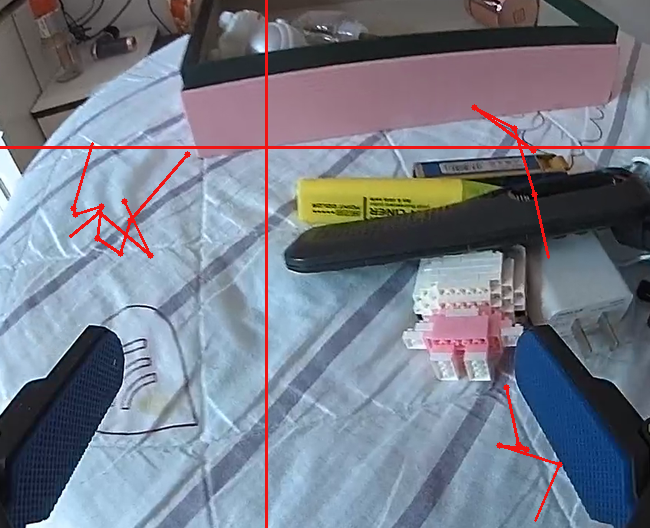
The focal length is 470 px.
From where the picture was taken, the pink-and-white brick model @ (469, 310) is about 0.16 meters away.
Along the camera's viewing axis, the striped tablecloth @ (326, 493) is 0.14 meters out.
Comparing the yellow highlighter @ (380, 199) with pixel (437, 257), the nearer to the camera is pixel (437, 257).
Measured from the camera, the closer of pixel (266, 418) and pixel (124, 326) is pixel (266, 418).
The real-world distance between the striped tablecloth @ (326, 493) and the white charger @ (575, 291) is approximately 0.11 meters.
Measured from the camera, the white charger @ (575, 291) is 0.16 meters away.
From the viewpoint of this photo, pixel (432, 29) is 0.36 meters away.
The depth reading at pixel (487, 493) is 0.13 meters.
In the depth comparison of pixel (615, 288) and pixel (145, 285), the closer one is pixel (615, 288).
